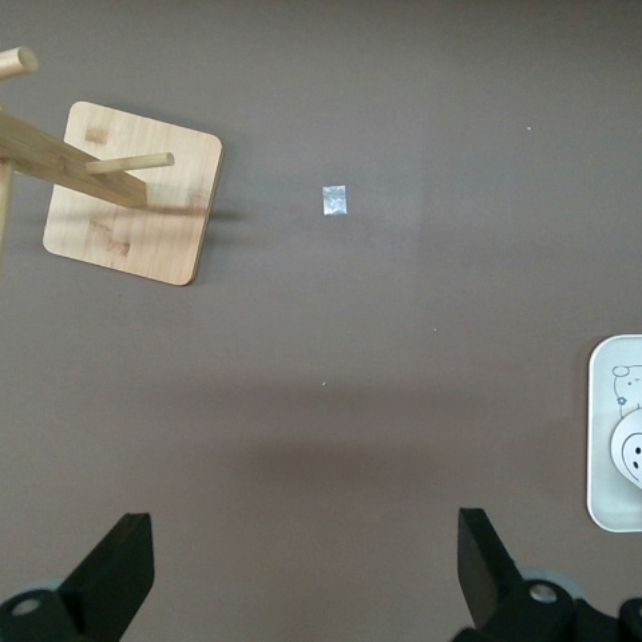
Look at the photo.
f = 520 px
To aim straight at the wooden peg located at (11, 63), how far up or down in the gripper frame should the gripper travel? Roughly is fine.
167 millimeters up.
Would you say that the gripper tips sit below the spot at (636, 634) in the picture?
No.
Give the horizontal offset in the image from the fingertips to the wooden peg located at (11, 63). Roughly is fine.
128 millimeters to the left.
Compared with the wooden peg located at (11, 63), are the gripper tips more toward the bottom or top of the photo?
Bottom.
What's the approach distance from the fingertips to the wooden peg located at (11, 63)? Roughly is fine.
65 millimeters.
